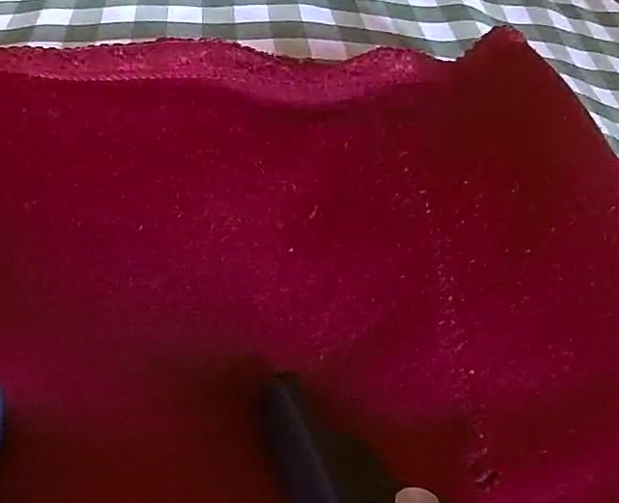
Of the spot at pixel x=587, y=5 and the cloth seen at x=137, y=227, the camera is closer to the cloth seen at x=137, y=227.
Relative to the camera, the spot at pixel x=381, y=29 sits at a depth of 25.7 cm.
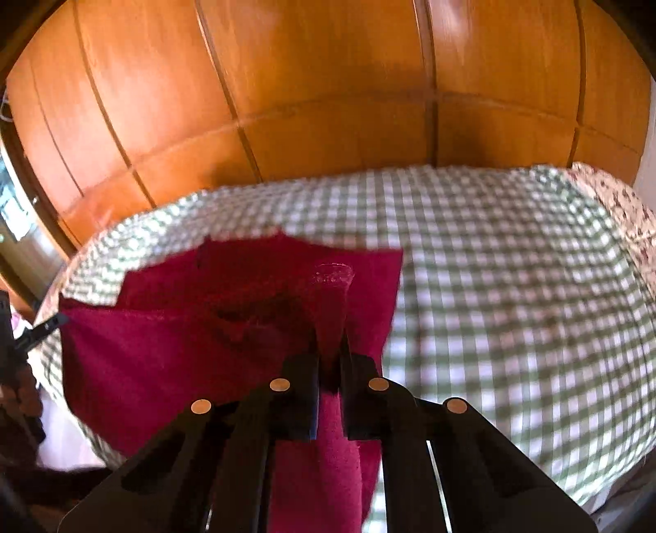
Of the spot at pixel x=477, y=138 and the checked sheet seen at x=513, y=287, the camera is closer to the checked sheet seen at x=513, y=287.
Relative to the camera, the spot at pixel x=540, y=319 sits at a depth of 20.5 cm.
